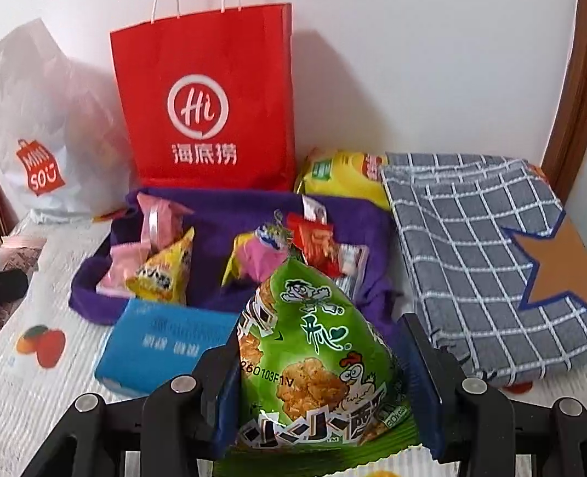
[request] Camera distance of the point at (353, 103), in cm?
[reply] It's roughly 47.9 cm from the lens.
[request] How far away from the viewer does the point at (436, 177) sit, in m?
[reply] I'd say 0.433 m.
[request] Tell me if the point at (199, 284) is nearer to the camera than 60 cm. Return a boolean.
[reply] true
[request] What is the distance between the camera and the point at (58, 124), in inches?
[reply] I'd say 14.1 in.
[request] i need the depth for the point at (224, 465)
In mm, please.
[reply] Maybe 86 mm.
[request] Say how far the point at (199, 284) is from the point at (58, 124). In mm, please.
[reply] Roughly 298 mm.
